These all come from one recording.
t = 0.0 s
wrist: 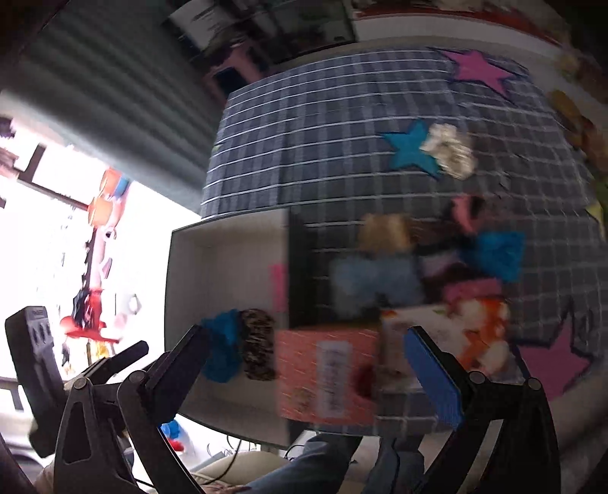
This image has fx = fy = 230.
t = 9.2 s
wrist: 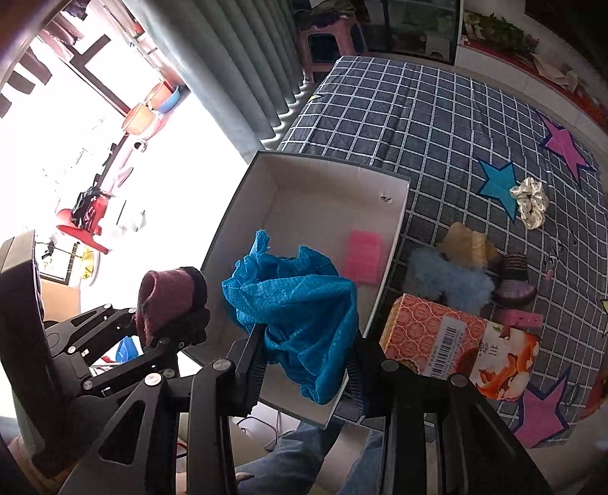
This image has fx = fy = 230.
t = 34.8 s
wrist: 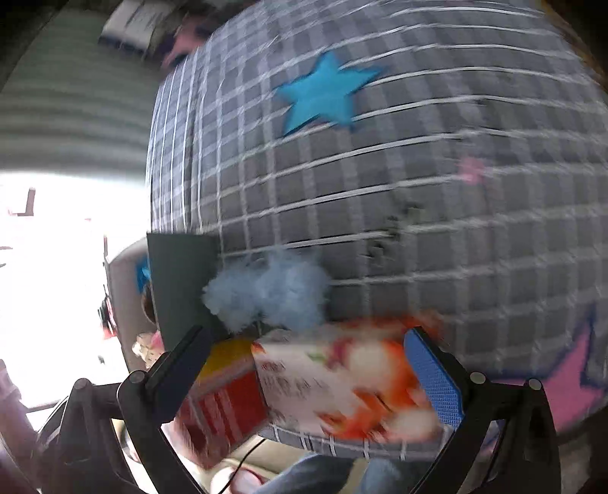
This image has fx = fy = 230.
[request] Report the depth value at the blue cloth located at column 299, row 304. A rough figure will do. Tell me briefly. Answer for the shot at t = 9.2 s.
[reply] Looks like 3 inches.
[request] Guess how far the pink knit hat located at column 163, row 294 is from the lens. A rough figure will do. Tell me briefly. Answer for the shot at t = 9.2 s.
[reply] Estimated at 5 inches.
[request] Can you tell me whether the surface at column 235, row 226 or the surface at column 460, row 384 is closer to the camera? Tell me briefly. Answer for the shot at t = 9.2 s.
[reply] The surface at column 460, row 384 sits closer.
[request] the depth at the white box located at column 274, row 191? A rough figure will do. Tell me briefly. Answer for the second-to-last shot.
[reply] Roughly 14 inches from the viewpoint.
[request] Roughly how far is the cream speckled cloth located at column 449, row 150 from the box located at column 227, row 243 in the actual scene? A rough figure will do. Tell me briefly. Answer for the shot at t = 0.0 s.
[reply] Roughly 15 inches.
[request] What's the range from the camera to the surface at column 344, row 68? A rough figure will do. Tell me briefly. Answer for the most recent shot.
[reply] Looks like 8 inches.
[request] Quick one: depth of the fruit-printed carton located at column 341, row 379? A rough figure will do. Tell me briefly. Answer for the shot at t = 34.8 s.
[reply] The camera is 6 inches from the fruit-printed carton located at column 341, row 379.
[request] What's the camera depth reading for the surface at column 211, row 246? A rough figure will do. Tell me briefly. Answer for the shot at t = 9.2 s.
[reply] About 11 inches.
